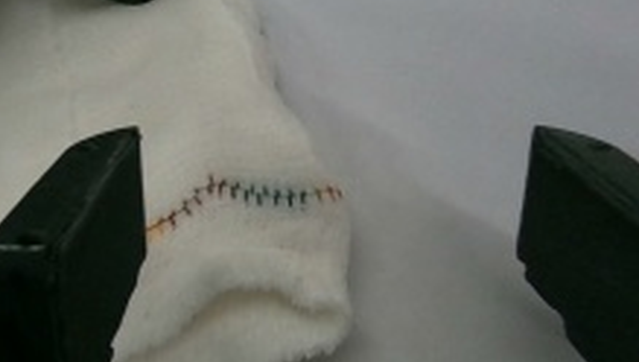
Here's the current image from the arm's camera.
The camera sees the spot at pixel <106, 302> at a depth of 3.0 in.
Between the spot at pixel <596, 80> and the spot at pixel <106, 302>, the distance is 4.5 in.
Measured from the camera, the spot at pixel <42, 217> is 2.7 in away.
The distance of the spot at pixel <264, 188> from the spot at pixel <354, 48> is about 2.1 in.
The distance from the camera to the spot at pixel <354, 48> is 6.3 in.
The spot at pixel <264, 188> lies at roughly 5.0 in from the camera.
